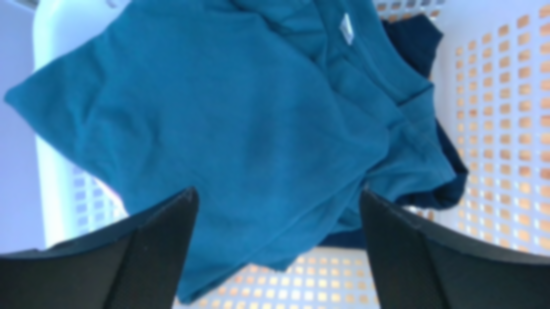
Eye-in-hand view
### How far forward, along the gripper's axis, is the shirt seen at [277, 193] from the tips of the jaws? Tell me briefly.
About 4.5 cm.

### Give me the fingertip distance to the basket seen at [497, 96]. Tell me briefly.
Around 17.9 cm to the basket seen at [497, 96].

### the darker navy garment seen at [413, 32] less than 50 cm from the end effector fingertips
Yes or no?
Yes

